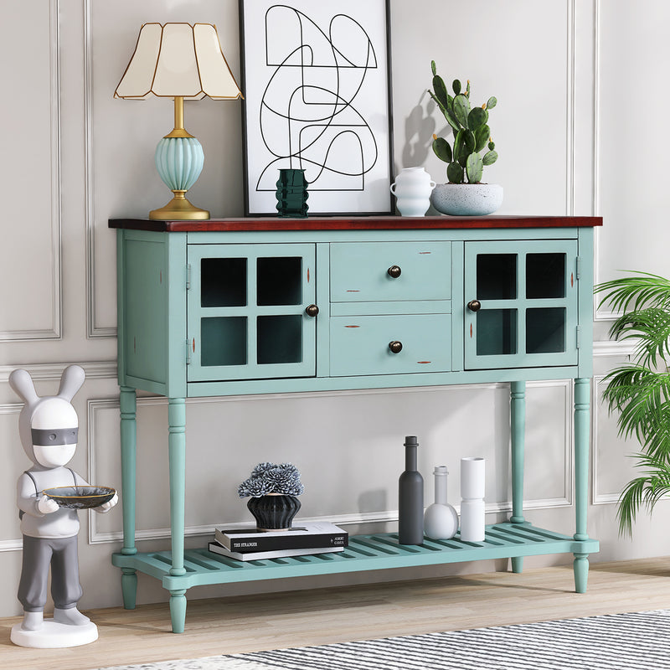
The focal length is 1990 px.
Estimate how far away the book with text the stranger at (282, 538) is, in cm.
572.1
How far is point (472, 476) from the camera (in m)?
6.164
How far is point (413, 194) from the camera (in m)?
6.027
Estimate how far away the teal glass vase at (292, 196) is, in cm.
563.9
